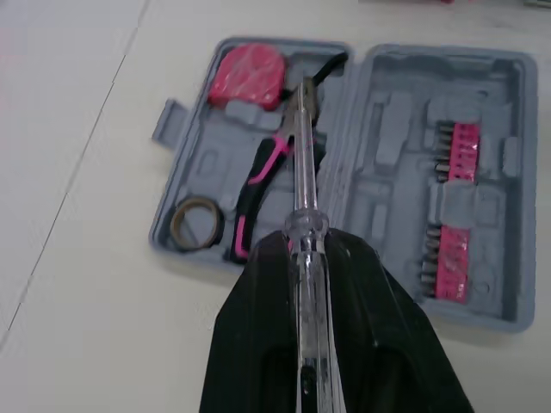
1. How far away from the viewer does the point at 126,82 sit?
~32.2 cm
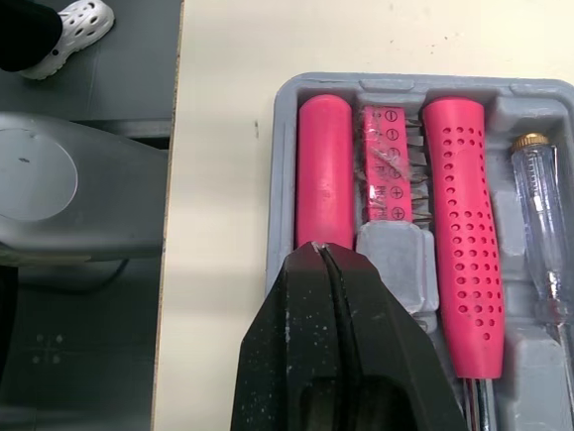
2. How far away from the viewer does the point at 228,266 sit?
~14.8 cm
